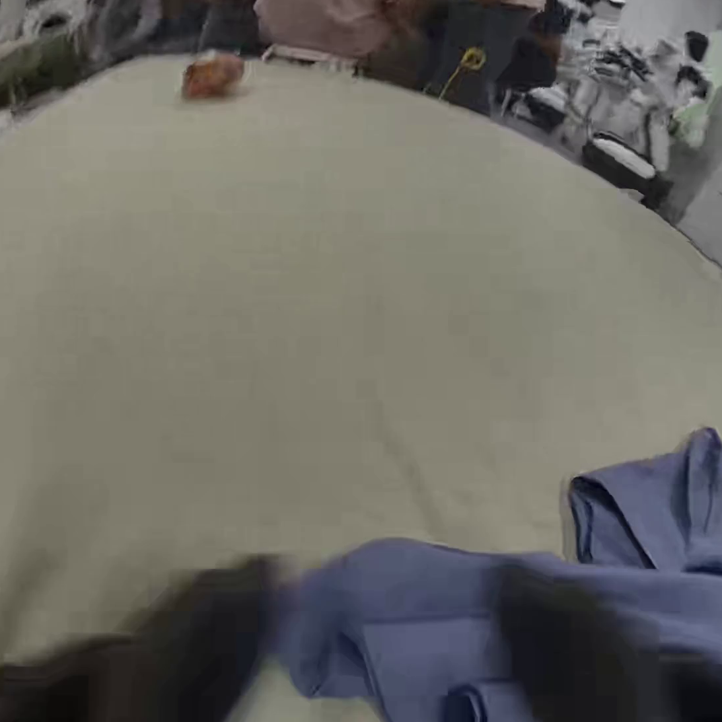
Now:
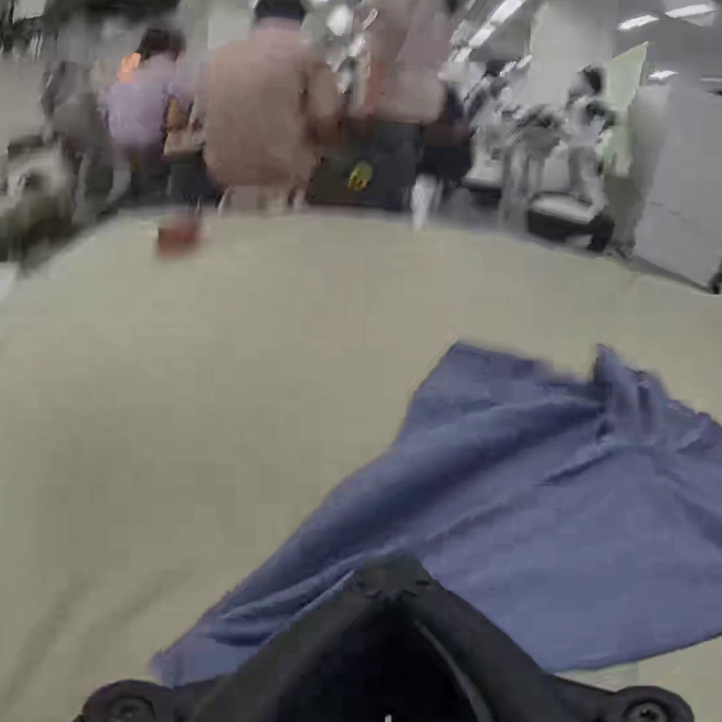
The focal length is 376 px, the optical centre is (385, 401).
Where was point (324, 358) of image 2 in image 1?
[384, 273]
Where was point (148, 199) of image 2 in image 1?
[176, 47]
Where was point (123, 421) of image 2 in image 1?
[94, 328]
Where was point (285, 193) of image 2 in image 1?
[336, 62]
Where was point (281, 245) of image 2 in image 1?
[333, 111]
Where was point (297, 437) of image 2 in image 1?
[344, 393]
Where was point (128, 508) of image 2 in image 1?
[91, 480]
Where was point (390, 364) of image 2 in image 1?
[469, 303]
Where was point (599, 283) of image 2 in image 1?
[673, 259]
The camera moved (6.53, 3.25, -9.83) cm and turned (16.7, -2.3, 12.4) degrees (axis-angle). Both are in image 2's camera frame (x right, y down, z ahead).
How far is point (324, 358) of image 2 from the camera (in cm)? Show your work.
In image 1: (384, 273)
Lens distortion: small
Corrected for the turn = (384, 273) rotated by (-16.7, 2.3, -12.4) degrees = (384, 388)
Parallax in x = 384 − 324 = 60 px
Pixels from centre = 384 − 385 = -1 px
Depth = (focal length × move right − pixels from centre × move ahead) / parallax = (376 × 6.53 − (-1) × (-9.83)) / 60 = (2455.28 − 9.83) / 60 = 2445.45 / 60 = 40.8 cm
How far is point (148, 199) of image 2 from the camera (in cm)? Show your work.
In image 1: (176, 47)
Lens distortion: too large to triangulate
Estimated depth ≈ 117.5 cm
